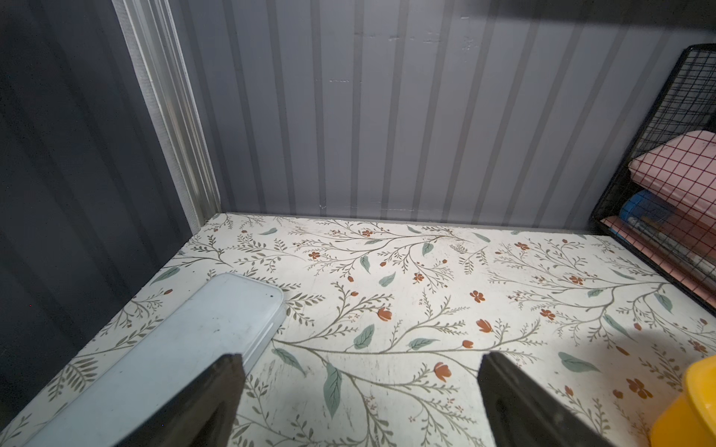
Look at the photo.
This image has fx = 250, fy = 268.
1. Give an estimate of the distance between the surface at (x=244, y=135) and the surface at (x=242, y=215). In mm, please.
roughly 122 millimeters
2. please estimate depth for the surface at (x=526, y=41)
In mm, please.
roughly 325 millimeters
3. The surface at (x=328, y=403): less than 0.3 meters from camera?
yes
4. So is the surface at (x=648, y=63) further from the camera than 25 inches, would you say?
no
